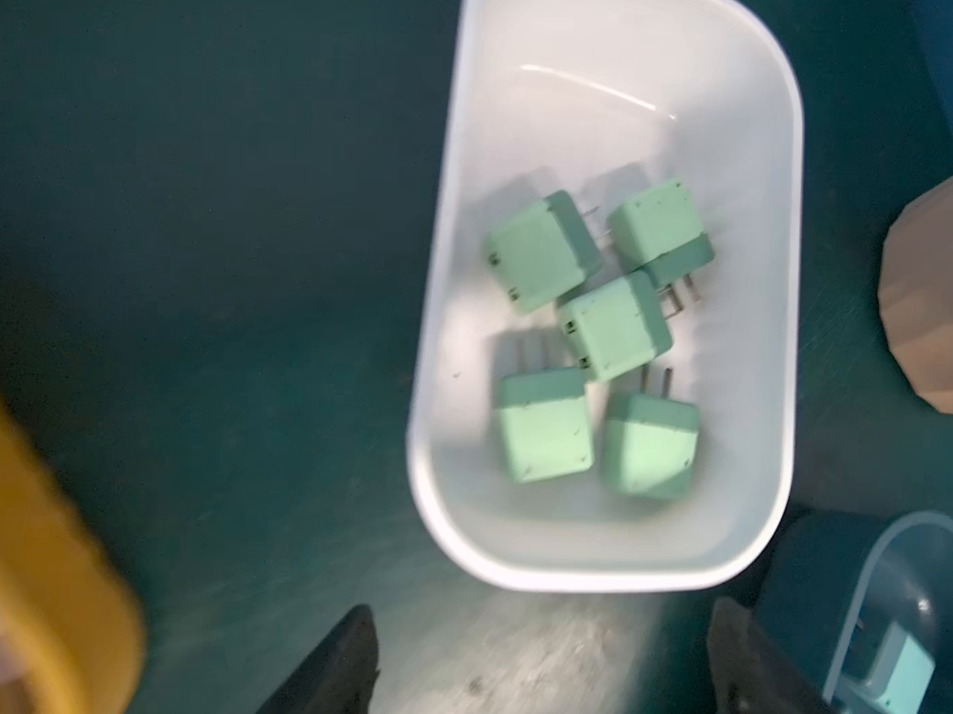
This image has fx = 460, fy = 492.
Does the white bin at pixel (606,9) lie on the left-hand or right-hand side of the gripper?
Right.
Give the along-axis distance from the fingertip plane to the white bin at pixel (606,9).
193mm.
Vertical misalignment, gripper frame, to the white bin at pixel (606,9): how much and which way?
Up: 118mm.
